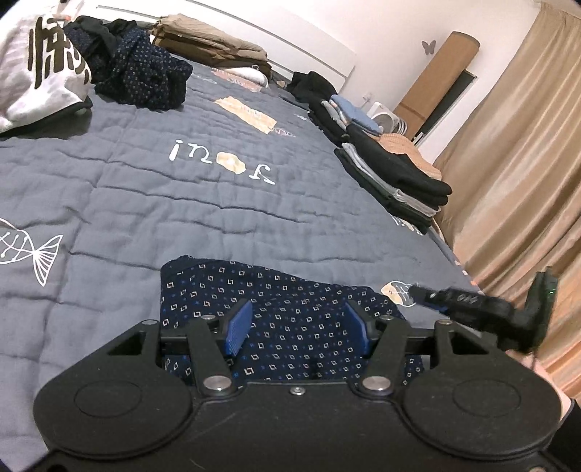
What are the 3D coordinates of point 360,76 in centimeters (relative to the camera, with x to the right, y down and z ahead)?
(46.2, -119.7, 170.4)

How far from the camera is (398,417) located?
0.048 m

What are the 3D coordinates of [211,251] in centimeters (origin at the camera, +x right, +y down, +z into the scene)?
(-9.4, 1.3, 28.6)

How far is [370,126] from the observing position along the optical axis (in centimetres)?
108.2

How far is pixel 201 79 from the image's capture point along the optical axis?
82.4cm

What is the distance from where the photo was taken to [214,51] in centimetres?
103.5

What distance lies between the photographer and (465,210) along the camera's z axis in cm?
139.4

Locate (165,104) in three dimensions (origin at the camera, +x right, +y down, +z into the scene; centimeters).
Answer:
(-27.6, -28.1, 46.6)

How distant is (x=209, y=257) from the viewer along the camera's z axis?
0.277 m

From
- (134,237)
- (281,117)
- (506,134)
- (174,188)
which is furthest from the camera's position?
(506,134)

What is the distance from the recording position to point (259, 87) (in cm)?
120.3

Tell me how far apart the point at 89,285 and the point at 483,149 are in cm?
184.9

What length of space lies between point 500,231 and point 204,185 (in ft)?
4.834

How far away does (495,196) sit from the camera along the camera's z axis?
1218 millimetres

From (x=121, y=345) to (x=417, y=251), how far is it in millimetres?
675

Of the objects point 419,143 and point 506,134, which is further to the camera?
point 419,143

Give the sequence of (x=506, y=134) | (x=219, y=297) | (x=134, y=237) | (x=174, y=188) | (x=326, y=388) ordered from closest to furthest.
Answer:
(x=326, y=388) → (x=219, y=297) → (x=134, y=237) → (x=174, y=188) → (x=506, y=134)

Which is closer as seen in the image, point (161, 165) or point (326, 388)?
point (326, 388)

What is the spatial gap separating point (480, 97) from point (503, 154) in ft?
1.764

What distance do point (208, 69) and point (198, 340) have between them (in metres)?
1.303

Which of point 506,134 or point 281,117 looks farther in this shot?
point 506,134

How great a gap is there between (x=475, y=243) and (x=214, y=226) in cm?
148.0

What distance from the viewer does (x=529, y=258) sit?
3.234ft
